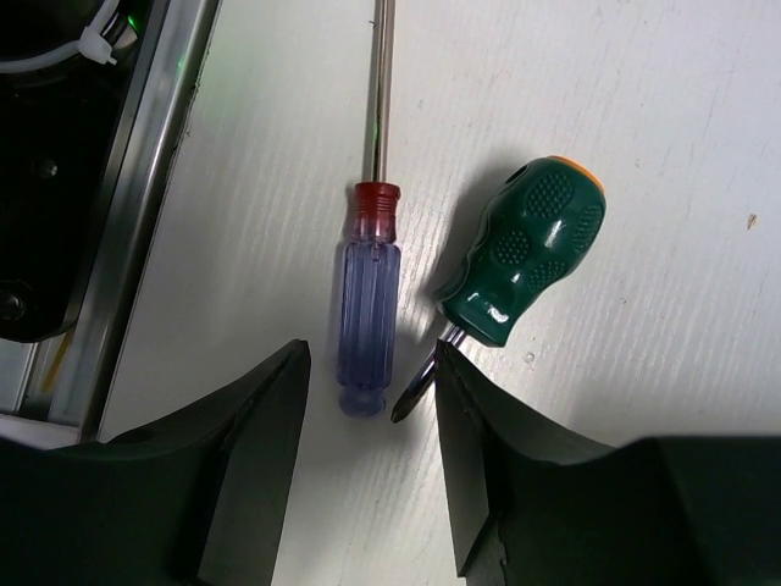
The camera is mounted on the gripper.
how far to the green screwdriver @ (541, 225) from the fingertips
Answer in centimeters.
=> Around 6.4 centimetres
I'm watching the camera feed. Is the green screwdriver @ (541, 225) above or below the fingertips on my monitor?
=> Above
